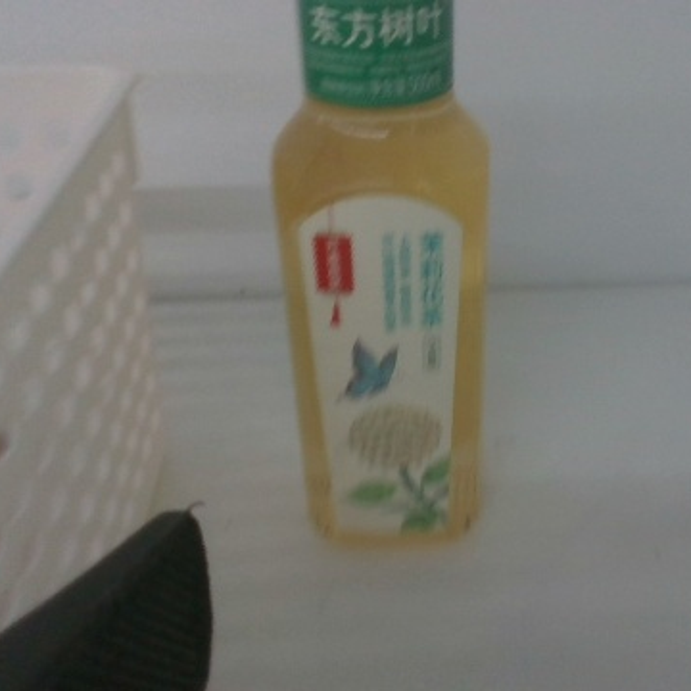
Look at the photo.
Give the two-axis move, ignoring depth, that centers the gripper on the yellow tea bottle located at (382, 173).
1.8 centimeters left, 3.1 centimeters up

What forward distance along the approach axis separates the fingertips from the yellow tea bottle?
~11.5 centimeters

